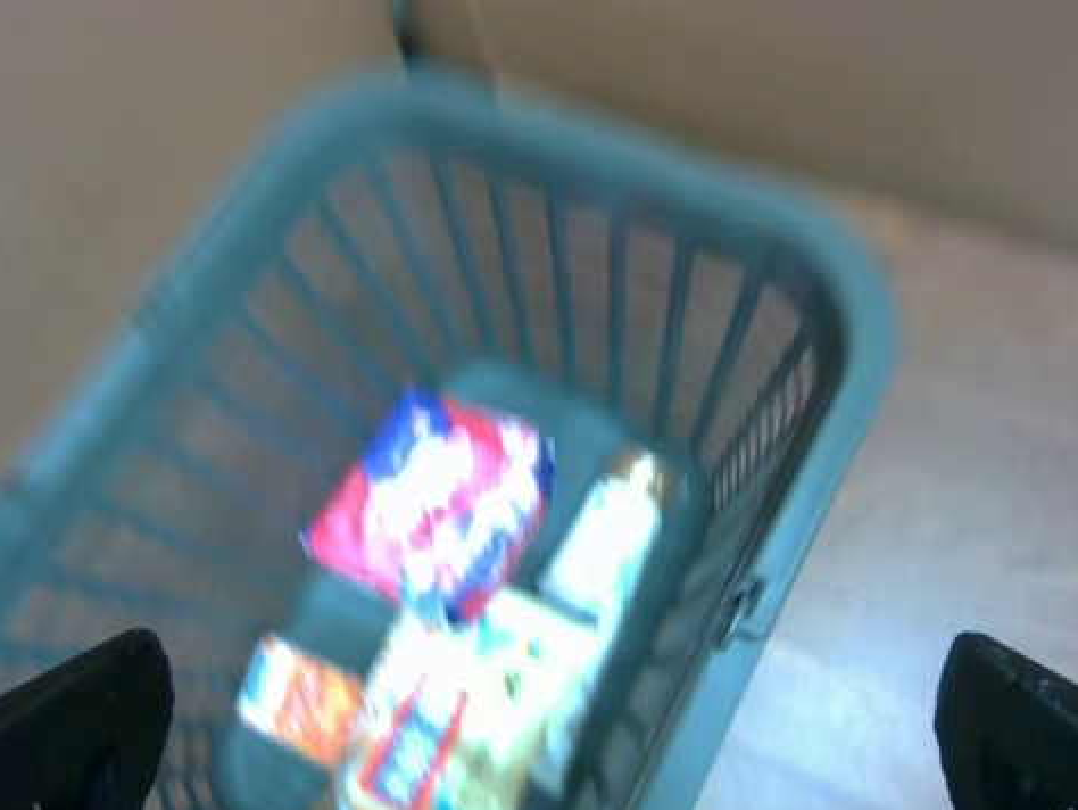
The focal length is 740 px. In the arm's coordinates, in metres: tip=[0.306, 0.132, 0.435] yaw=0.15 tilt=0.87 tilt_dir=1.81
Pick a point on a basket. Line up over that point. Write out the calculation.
Basket: pixel (481, 249)
Going straight down, the gripper lands at: (597, 720)
Error right in the image: about -0.062 m
Error up in the image: about 0.256 m
Image right, in the arm's axes = (cos(yaw), sin(yaw)) = (cos(0.15), sin(0.15)) = (0.989, 0.149)
Image up, in the arm's axes = (-sin(yaw), cos(yaw)) = (-0.149, 0.989)
Move = error right * image right + error up * image up = -0.062 * (0.989, 0.149) + 0.256 * (-0.149, 0.989) = (-0.099, 0.244) m
Goal = tip + move = (0.306, 0.132) + (-0.099, 0.244) = (0.207, 0.376) m
Length of the move = sqrt((-0.099)^2 + 0.244^2) = 0.263 m
Lined up already (within 0.02 m)? 0.263 >= 0.02, so no
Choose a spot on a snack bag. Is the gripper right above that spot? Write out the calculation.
Snack bag: pixel (426, 524)
Going straight down, the gripper lands at: (597, 720)
Error right in the image: about -0.104 m
Error up in the image: about 0.111 m
Image right, in the arm's axes = (cos(yaw), sin(yaw)) = (cos(0.15), sin(0.15)) = (0.989, 0.149)
Image up, in the arm's axes = (-sin(yaw), cos(yaw)) = (-0.149, 0.989)
Move = error right * image right + error up * image up = -0.104 * (0.989, 0.149) + 0.111 * (-0.149, 0.989) = (-0.119, 0.094) m
Goal = tip + move = (0.306, 0.132) + (-0.119, 0.094) = (0.187, 0.226) m
Length of the move = sqrt((-0.119)^2 + 0.094^2) = 0.152 m
Lined up (within 0.02 m)? 0.152 >= 0.02, so no
